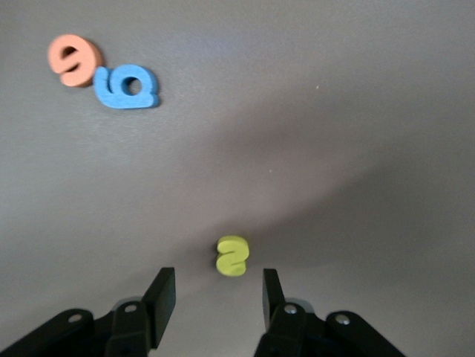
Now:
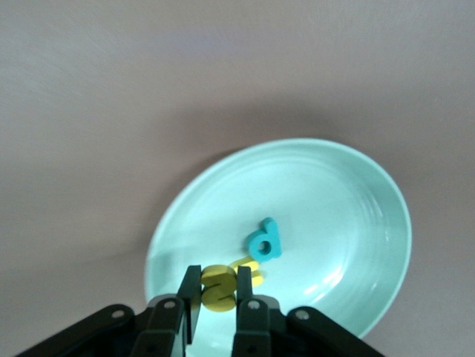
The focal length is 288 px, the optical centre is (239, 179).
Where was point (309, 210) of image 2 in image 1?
out of view
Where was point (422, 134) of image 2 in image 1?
out of view
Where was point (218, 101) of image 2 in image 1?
out of view
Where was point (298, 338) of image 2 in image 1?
on the gripper
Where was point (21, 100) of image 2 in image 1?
out of view
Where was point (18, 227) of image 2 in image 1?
[459, 79]
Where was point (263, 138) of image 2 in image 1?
out of view
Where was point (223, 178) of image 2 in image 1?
out of view
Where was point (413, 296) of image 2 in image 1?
out of view
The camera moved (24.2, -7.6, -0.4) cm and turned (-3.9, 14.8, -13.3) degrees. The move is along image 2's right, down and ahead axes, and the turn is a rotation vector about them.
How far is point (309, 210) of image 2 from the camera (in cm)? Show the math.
Same point in image 1: out of view, so can't triangulate
Estimated depth ≈ 21.9 cm
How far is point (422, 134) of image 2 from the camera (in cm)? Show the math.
Same point in image 1: out of view, so can't triangulate
Estimated depth ≈ 22.3 cm
